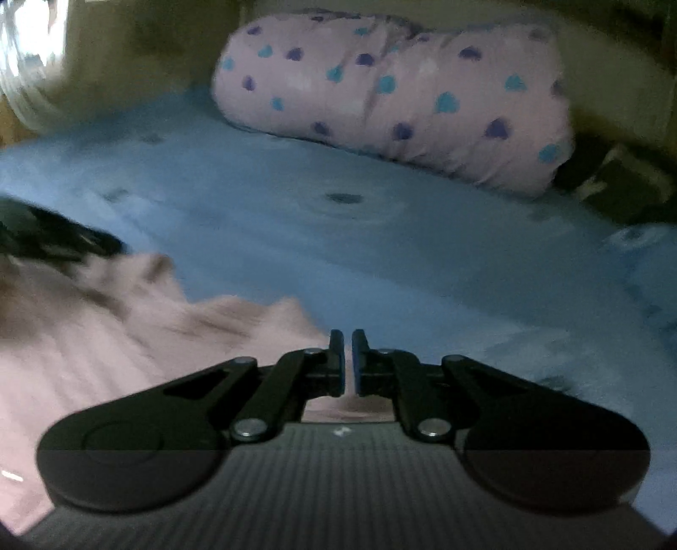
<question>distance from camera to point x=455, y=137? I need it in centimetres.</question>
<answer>51</answer>
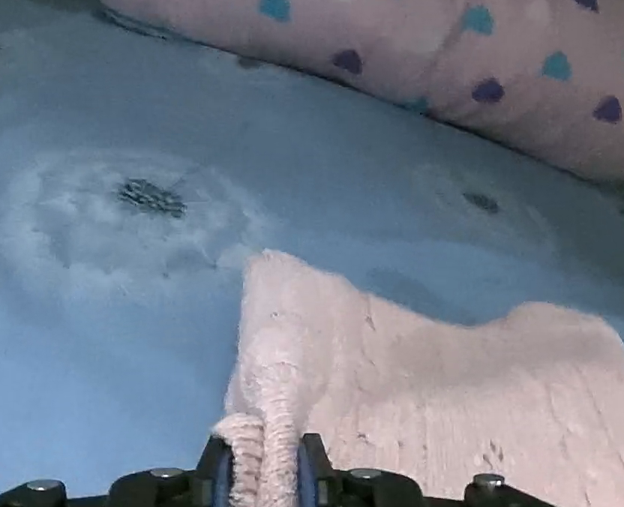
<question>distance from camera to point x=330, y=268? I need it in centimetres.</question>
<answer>35</answer>
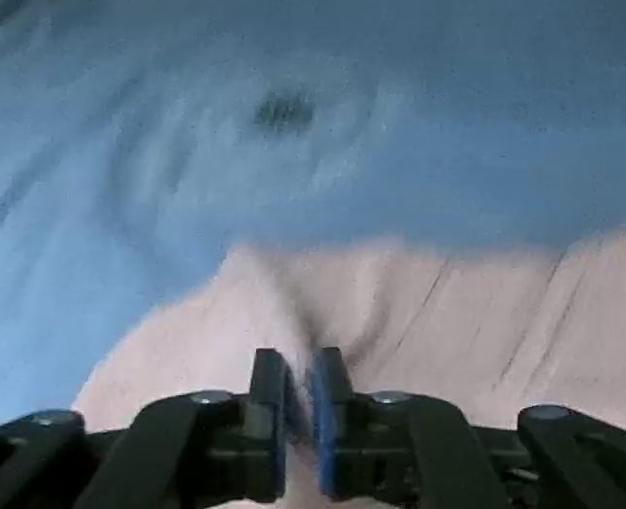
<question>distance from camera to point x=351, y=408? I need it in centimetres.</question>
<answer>11</answer>
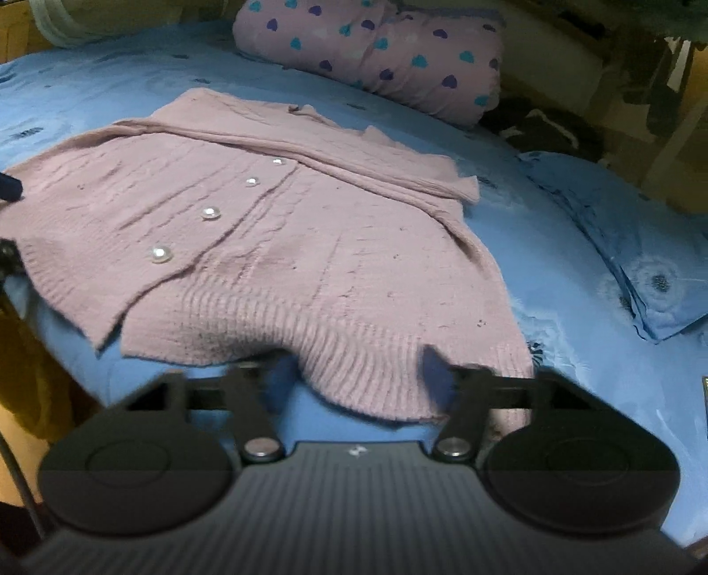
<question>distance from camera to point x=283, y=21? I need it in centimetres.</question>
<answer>76</answer>
